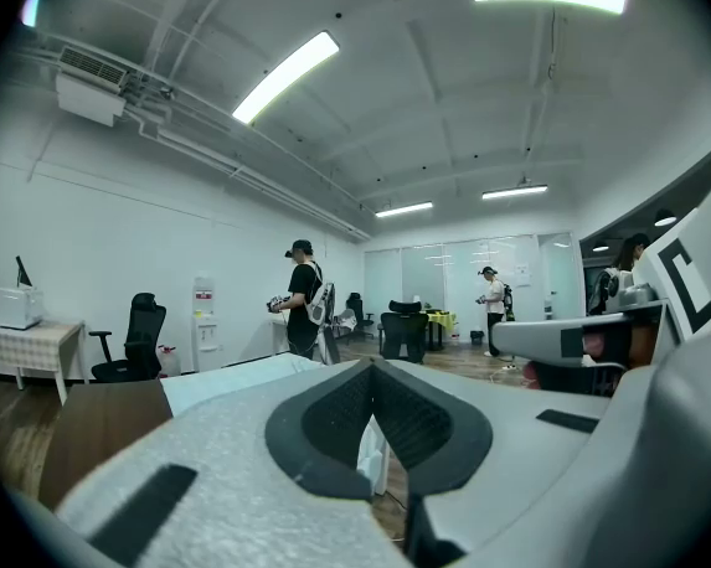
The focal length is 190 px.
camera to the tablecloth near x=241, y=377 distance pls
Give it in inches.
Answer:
The tablecloth near x=241, y=377 sits about 31.4 inches away.
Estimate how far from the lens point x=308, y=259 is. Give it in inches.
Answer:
Around 70.7 inches.
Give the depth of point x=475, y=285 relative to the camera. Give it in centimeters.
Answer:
About 374.7 centimeters.
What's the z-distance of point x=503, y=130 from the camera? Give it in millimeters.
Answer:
Around 1946 millimeters.
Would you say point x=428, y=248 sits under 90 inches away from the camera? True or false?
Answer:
false
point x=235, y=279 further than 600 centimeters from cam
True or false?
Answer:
false
